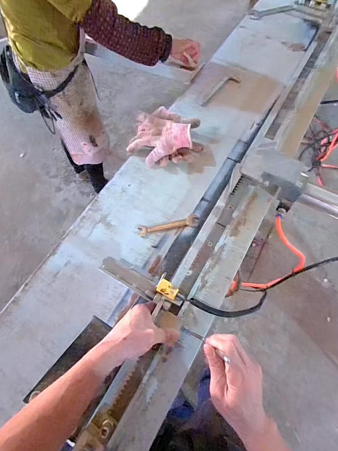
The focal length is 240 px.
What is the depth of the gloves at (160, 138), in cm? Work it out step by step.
Opposite edges: (126, 149), (202, 149)
Real span across the view ≈ 21.5 cm
Span in the image = 202 - 126 = 76 px
Depth = focal length · real span / span in the image = 240 · 21.5 / 76 = 67.9 cm
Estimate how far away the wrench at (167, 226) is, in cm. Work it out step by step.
Opposite edges: (137, 233), (198, 218)
Real span across the view ≈ 15.3 cm
Span in the image = √((198 - 137)² + (233 - 218)²) = 63 px
Depth = focal length · real span / span in the image = 240 · 15.3 / 63 = 58.3 cm
